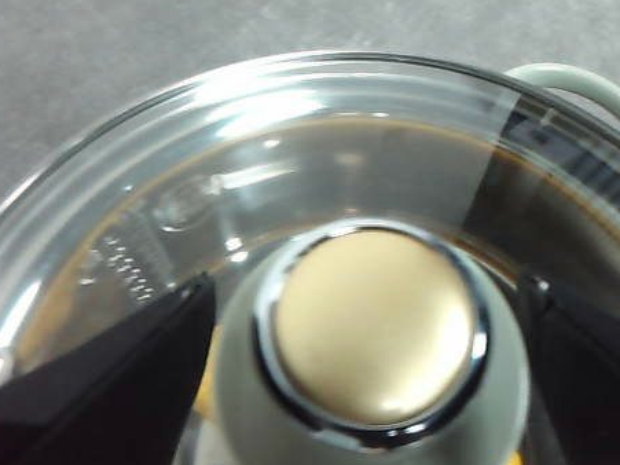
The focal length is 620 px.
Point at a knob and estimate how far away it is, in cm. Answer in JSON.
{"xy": [373, 347], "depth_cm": 11.9}
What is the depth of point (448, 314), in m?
0.122
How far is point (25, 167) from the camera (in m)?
0.362
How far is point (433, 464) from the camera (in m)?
0.119
